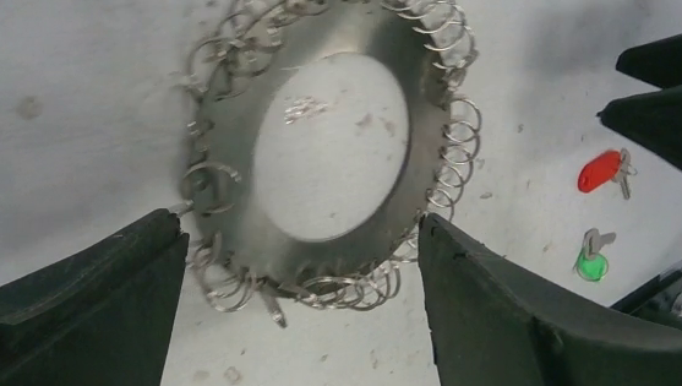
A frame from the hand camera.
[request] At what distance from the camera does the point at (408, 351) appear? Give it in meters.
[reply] 0.319 m
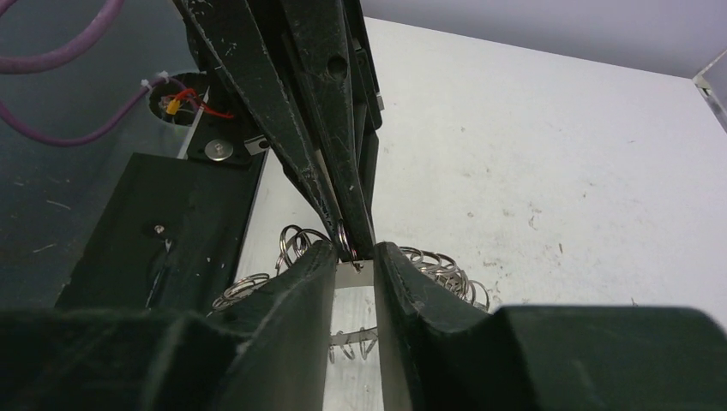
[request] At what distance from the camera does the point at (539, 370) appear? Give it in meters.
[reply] 0.031 m
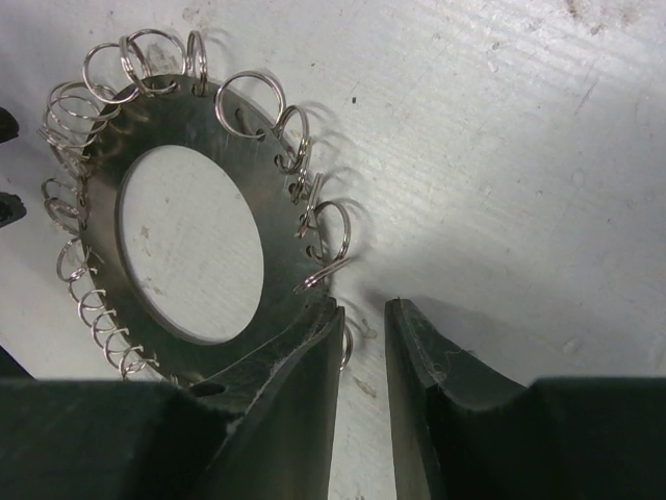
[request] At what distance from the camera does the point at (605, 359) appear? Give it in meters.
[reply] 0.126 m
